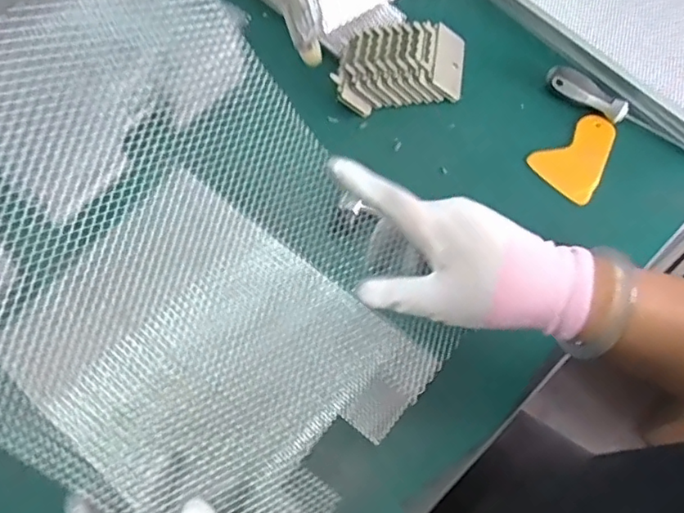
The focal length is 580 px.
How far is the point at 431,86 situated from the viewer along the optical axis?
0.607 m

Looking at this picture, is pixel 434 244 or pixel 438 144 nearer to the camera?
pixel 434 244

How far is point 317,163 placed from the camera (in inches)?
15.08

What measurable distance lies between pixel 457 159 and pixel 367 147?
9.9 centimetres

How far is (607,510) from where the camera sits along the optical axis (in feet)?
0.988

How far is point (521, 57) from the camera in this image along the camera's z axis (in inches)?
25.70

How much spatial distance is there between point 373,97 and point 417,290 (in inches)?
12.11

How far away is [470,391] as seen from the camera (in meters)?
0.525

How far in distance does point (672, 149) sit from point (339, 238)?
39.7 centimetres

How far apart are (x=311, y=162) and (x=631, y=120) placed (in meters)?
0.385

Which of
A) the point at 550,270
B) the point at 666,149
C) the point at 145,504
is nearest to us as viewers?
the point at 145,504

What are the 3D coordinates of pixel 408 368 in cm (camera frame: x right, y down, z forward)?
(4.6, 7.8, 40.2)

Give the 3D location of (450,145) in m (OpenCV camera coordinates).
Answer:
(0.118, -0.121, 0.628)

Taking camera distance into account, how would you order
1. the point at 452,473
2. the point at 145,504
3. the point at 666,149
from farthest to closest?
1. the point at 666,149
2. the point at 452,473
3. the point at 145,504

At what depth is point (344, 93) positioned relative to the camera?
60.4cm

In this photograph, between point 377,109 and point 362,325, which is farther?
point 377,109

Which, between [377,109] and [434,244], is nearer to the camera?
[434,244]

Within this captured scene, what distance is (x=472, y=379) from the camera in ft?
1.726

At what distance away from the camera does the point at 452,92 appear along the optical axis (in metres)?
0.618

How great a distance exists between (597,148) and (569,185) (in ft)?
0.192

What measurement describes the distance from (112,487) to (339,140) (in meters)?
0.422

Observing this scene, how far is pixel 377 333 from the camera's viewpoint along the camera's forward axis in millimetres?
397

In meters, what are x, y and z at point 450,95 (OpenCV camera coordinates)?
(0.116, -0.172, 0.617)
